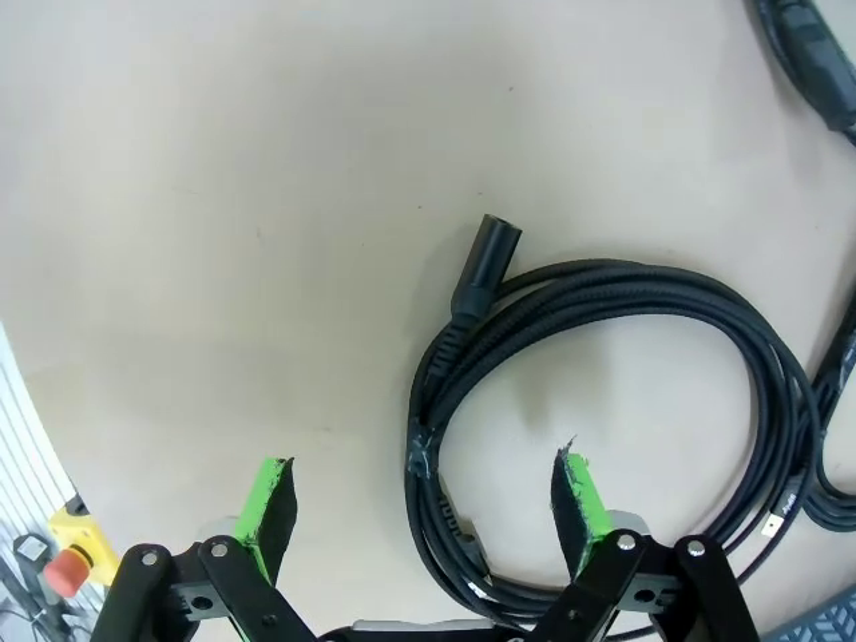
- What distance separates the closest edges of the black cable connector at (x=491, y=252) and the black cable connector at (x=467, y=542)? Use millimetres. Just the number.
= 71
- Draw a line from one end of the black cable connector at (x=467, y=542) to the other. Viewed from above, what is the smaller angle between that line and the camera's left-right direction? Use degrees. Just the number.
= 64
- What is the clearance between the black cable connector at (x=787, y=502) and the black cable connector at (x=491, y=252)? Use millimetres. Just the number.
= 157
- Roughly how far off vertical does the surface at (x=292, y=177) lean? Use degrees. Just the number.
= 90
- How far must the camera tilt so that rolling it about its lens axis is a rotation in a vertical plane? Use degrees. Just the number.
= 75
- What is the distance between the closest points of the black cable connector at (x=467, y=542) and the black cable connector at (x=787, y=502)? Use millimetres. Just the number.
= 131
